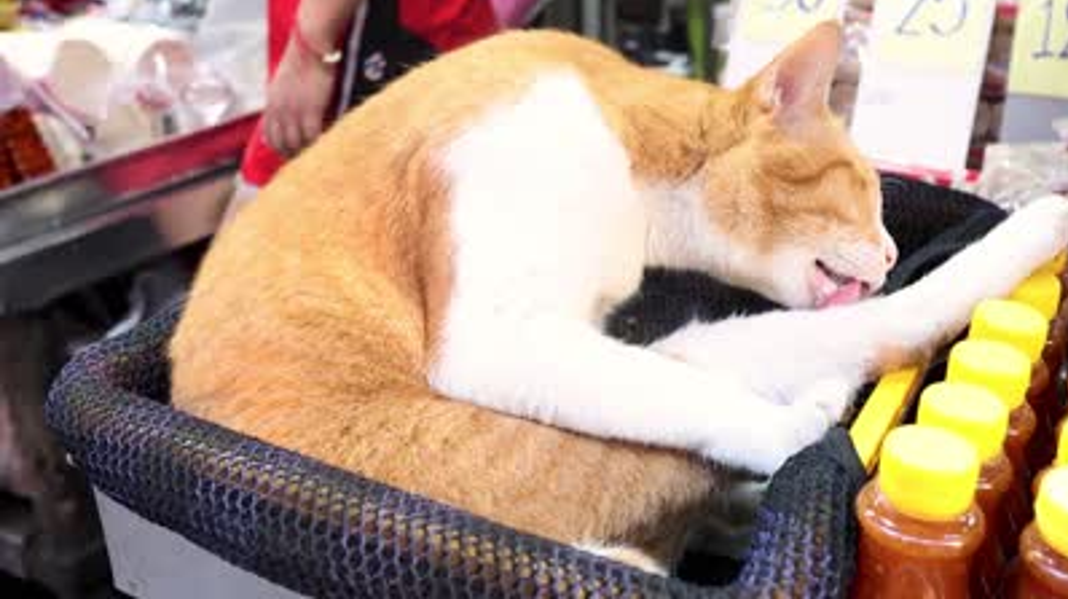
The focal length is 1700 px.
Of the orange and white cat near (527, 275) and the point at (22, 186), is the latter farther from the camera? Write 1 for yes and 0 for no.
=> 1
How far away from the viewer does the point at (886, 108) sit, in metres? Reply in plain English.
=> Along the camera's viewing axis, the point at (886, 108) is 0.996 m out.
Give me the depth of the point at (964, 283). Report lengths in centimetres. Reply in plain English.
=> The z-distance from the camera to the point at (964, 283) is 75.1 cm.
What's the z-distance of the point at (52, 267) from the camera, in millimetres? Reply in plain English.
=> The depth of the point at (52, 267) is 1111 mm.
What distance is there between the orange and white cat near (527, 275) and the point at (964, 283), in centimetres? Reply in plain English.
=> The point at (964, 283) lies at a distance from the orange and white cat near (527, 275) of about 19.5 cm.
